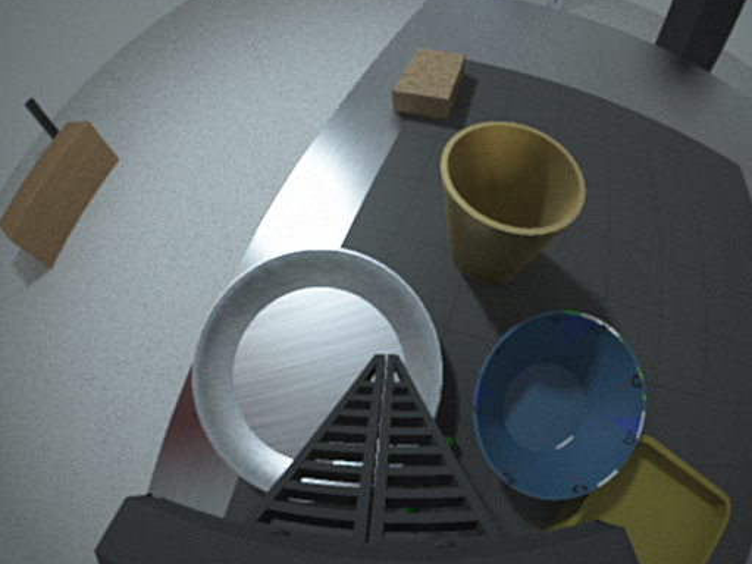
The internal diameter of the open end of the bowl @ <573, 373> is 3.8 inches.
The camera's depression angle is 66°.
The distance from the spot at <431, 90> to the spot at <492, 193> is 5.0 inches.
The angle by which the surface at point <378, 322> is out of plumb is 89°.
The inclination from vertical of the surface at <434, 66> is 90°.
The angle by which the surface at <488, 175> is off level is 82°.
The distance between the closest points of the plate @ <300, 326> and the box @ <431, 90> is 6.3 inches.
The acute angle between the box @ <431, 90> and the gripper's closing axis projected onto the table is 73°.
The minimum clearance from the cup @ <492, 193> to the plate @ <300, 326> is 1.4 inches.
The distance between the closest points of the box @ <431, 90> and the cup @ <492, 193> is 4.2 inches.
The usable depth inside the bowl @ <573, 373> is 1.3 inches.
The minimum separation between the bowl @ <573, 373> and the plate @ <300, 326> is 0.8 inches.
